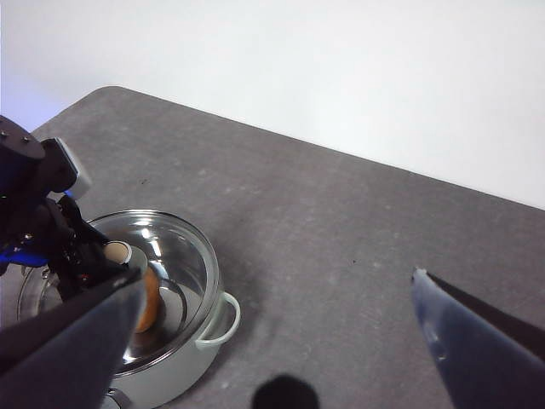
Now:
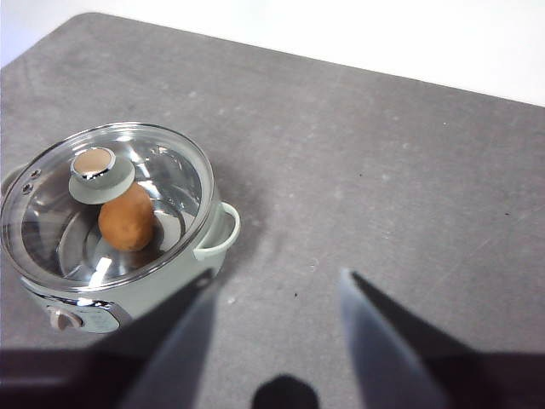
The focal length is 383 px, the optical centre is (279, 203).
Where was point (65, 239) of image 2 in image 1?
hidden
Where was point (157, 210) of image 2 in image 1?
[161, 288]
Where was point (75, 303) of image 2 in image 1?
hidden
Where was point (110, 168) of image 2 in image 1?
[126, 262]
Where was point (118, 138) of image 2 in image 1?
[134, 224]
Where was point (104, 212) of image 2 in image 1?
hidden
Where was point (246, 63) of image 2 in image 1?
[253, 144]
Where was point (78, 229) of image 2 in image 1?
hidden
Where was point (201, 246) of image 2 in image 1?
[202, 337]
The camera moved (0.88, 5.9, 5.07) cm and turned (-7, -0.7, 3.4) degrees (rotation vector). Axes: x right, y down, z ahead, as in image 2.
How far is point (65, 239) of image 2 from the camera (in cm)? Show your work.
Match in image 1: hidden, so can't triangulate
Depth by eye: about 50.4 cm
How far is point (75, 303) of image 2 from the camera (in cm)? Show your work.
Match in image 1: hidden, so can't triangulate
Depth by eye: about 38.4 cm
